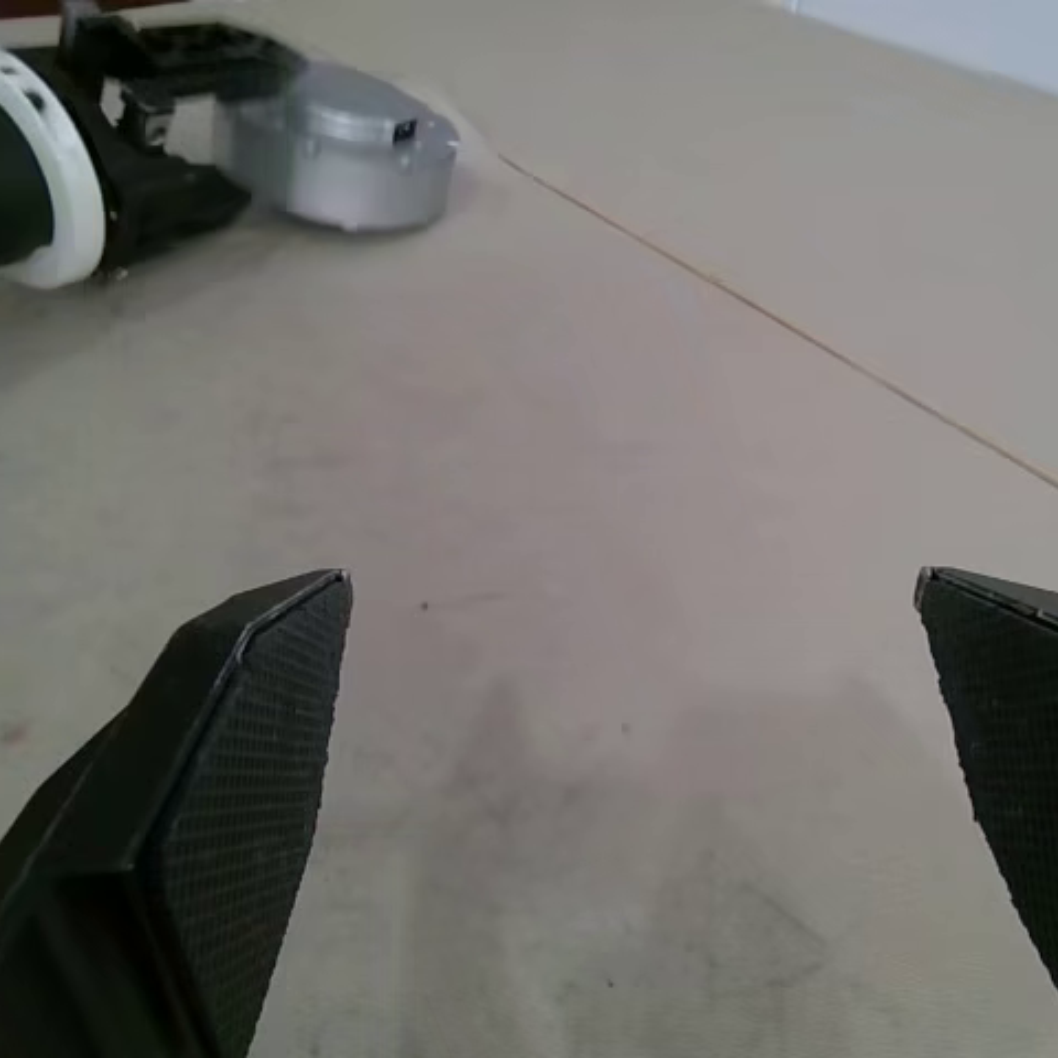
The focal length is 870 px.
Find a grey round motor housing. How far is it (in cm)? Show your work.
Pixel: (344, 153)
Edge pixels: (218, 107), (448, 184)
Size in pixels = sqrt((448 - 218)^2 + (184 - 107)^2) = 243 px
True size ≈ 8.1 cm
Distance from the camera = focal length * true size / size in pixels = 870 * 8.1 / 243 = 29.0 cm
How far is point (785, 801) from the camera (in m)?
0.166
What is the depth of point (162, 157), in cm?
26.1
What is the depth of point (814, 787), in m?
0.168
